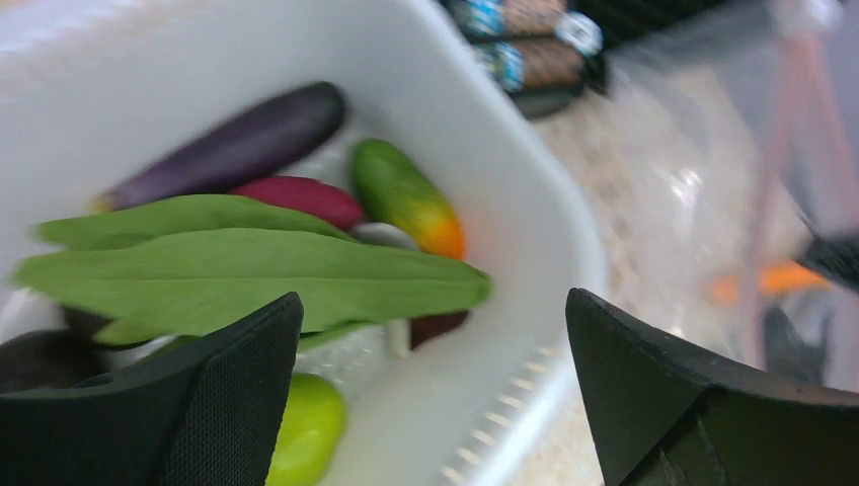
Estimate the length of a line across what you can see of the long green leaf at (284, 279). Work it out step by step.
Actual span ≈ 24.1 cm
Opposite edges: (46, 293), (474, 268)
Span in pixels = √((474 − 46)² + (293 − 268)²) = 429 px
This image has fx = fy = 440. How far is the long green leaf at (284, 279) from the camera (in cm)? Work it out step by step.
Distance = focal length × actual span ÷ span in pixels = 440 × 24.1 ÷ 429 = 24.7 cm
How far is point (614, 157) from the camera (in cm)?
48.2
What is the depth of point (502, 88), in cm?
37.4
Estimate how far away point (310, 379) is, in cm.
28.3
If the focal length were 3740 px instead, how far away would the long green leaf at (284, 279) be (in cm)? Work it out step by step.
Distance = focal length × actual span ÷ span in pixels = 3740 × 24.1 ÷ 429 = 210.1 cm
